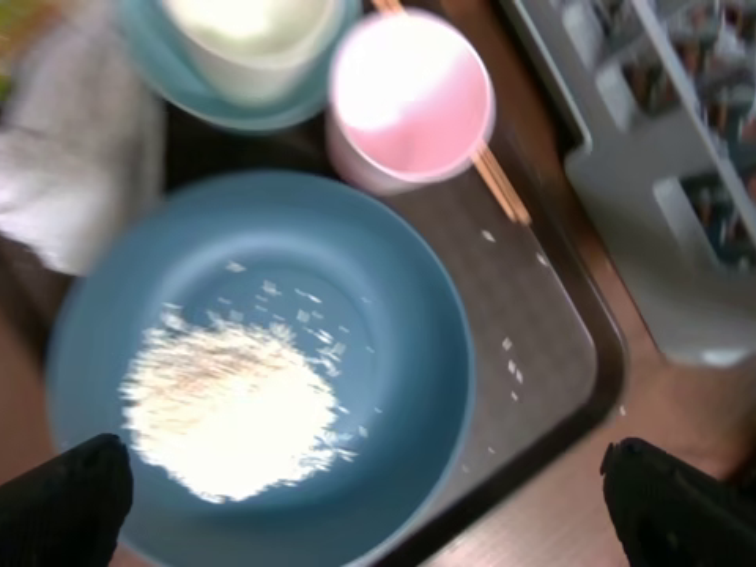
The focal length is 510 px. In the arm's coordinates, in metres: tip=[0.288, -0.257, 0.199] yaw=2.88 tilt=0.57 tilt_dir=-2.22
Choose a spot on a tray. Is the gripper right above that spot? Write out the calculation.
Tray: pixel (537, 309)
Going straight down, the gripper lands at: (282, 367)
Gap right in the image ≈ 0.164 m
Gap up in the image ≈ 0.034 m
Image right, in the arm's axes = (cos(yaw), sin(yaw)) = (cos(2.88), sin(2.88)) = (-0.966, 0.259)
Image up, in the arm's axes = (-sin(yaw), cos(yaw)) = (-0.259, -0.966)
Move = gap right × image right + gap up × image up = 0.164 × (-0.966, 0.259) + 0.034 × (-0.259, -0.966) = (-0.167, 0.010) m
New position = tip + move = (0.288, -0.257) + (-0.167, 0.010) = (0.121, -0.247) m
Distance to move = √((-0.167)² + 0.010²) = 0.167 m
Lined up (within 0.02 m)? 0.167 ≥ 0.02, so no
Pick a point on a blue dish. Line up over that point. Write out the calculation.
Blue dish: pixel (317, 238)
Going straight down, the gripper lands at: (282, 367)
Gap right in the image ≈ 0.017 m
Gap up in the image ≈ 0.072 m
Image right, in the arm's axes = (cos(yaw), sin(yaw)) = (cos(2.88), sin(2.88)) = (-0.966, 0.259)
Image up, in the arm's axes = (-sin(yaw), cos(yaw)) = (-0.259, -0.966)
Move = gap right × image right + gap up × image up = 0.017 × (-0.966, 0.259) + 0.072 × (-0.259, -0.966) = (-0.035, -0.065) m
New position = tip + move = (0.288, -0.257) + (-0.035, -0.065) = (0.253, -0.322) m
Distance to move = √((-0.035)² + (-0.065)²) = 0.074 m
Lined up before moving (within 0.02 m)? 0.074 ≥ 0.02, so no
